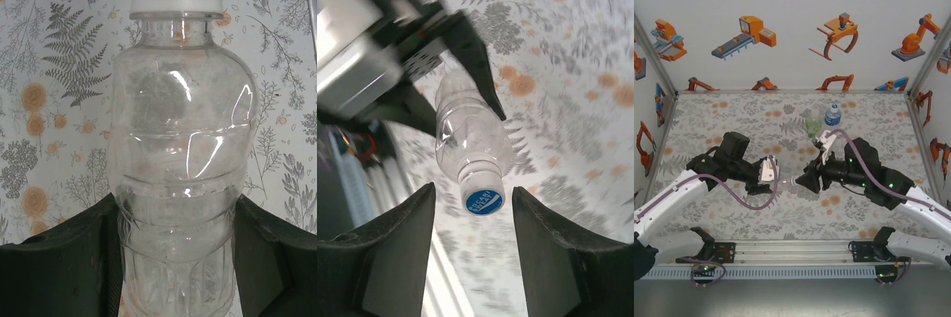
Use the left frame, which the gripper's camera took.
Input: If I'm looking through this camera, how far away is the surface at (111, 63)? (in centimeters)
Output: 35.0
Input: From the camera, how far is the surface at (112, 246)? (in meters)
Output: 0.109
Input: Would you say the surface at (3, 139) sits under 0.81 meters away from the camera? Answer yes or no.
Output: Yes.
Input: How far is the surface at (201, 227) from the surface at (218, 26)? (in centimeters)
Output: 29.8
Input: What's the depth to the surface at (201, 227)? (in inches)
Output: 3.6
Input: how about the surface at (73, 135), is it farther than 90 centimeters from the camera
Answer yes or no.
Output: No.
